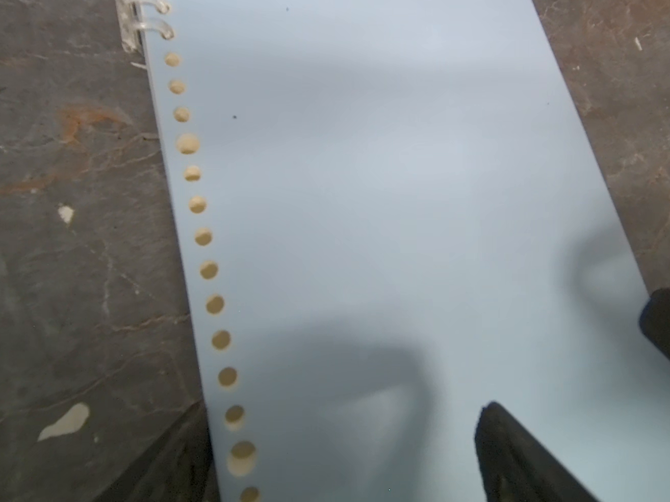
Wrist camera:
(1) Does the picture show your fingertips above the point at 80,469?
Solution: Yep.
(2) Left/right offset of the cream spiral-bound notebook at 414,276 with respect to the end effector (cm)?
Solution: About 2.3 centimetres right.
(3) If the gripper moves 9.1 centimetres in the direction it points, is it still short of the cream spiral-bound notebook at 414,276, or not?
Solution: Nope
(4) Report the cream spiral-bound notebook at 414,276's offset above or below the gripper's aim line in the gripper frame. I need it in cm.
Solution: It's 1.6 centimetres up.
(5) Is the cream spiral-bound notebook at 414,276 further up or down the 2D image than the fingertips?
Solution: In the 2D image, the cream spiral-bound notebook at 414,276 appears further up.
